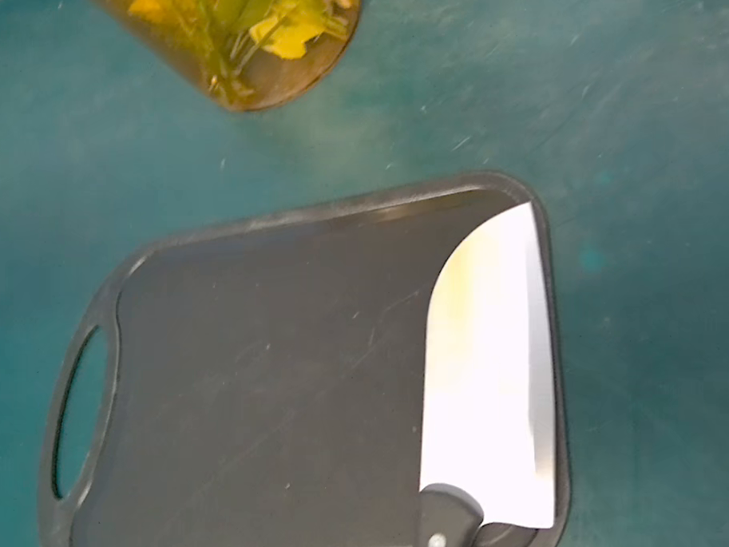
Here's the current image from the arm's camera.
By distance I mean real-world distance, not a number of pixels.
- line length the spot at pixel [544, 458] to the spot at pixel [178, 150]: 34.5 centimetres.
- nearest pick (the spot at pixel [537, 217], the spot at pixel [224, 76]): The spot at pixel [537, 217].
- est. distance the spot at pixel [537, 217] to the spot at pixel [613, 326]: 7.5 centimetres.
- relative depth the spot at pixel [63, 17] wrt the spot at pixel [544, 458]: 36.5 centimetres.
- far object the spot at pixel [178, 150] vs the spot at pixel [613, 326]: The spot at pixel [178, 150].
- the spot at pixel [115, 493] distance to camera: 34.9 centimetres.
- point-to-point distance the spot at pixel [224, 76]–the spot at pixel [115, 493]: 25.4 centimetres.
